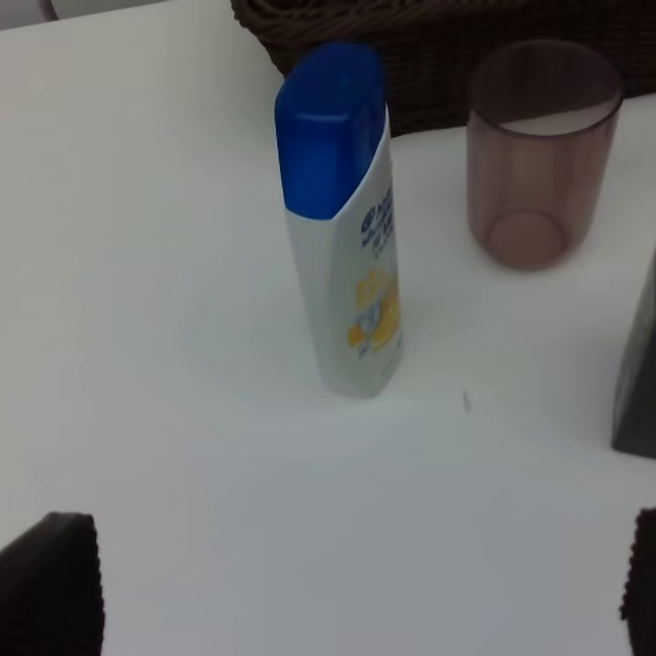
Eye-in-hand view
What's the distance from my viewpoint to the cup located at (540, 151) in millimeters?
370
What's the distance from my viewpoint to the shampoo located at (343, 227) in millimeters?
311
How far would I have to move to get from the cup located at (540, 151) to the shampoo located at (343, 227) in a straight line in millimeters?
113
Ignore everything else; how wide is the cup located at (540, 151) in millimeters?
66
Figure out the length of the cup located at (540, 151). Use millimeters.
115
